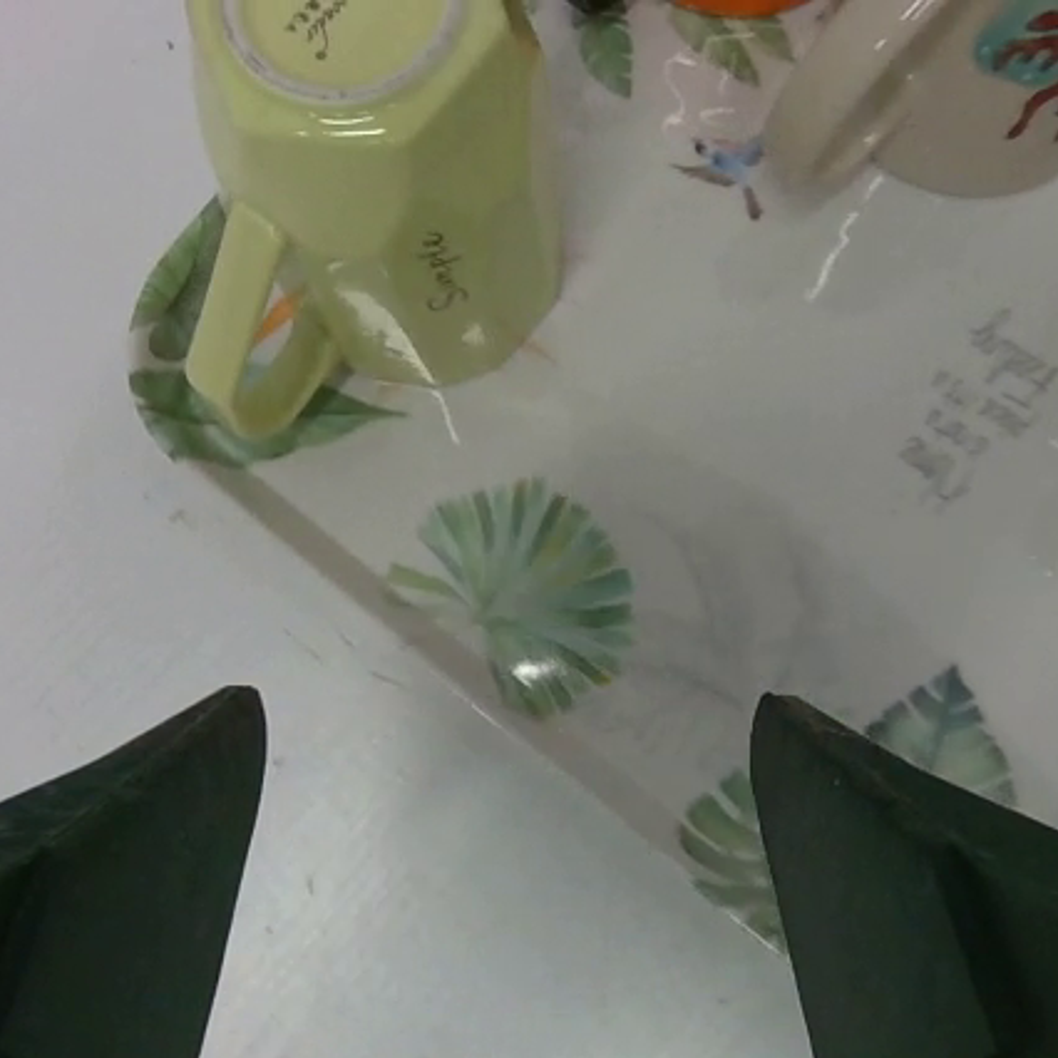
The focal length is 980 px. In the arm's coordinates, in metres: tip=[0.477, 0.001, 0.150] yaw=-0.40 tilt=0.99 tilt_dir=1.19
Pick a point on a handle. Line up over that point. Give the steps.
Handle: pixel (259, 411)
Going straight down, the gripper lands at: (526, 713)
Gap right in the picture ≈ -0.071 m
Gap up in the picture ≈ 0.080 m
Picture right, in the arm's axes = (cos(yaw), sin(yaw)) = (cos(-0.40), sin(-0.40)) = (0.921, -0.389)
Picture up, in the arm's axes = (-sin(yaw), cos(yaw)) = (0.389, 0.921)
Move = gap right × picture right + gap up × picture up = -0.071 × (0.921, -0.389) + 0.080 × (0.389, 0.921) = (-0.034, 0.101) m
Target = tip + move = (0.477, 0.001) + (-0.034, 0.101) = (0.443, 0.102) m
Distance to move = √((-0.034)² + 0.101²) = 0.107 m
Lined up already (within 0.02 m)? 0.107 ≥ 0.02, so no
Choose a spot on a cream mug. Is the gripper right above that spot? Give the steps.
Cream mug: pixel (974, 98)
Going straight down, the gripper lands at: (526, 713)
Gap right in the picture ≈ 0.117 m
Gap up in the picture ≈ 0.159 m
Picture right, in the arm's axes = (cos(yaw), sin(yaw)) = (cos(-0.40), sin(-0.40)) = (0.921, -0.389)
Picture up, in the arm's axes = (-sin(yaw), cos(yaw)) = (0.389, 0.921)
Move = gap right × picture right + gap up × picture up = 0.117 × (0.921, -0.389) + 0.159 × (0.389, 0.921) = (0.170, 0.101) m
Target = tip + move = (0.477, 0.001) + (0.170, 0.101) = (0.647, 0.102) m
Distance to move = √(0.170² + 0.101²) = 0.198 m
Lined up (within 0.02 m)? 0.198 ≥ 0.02, so no
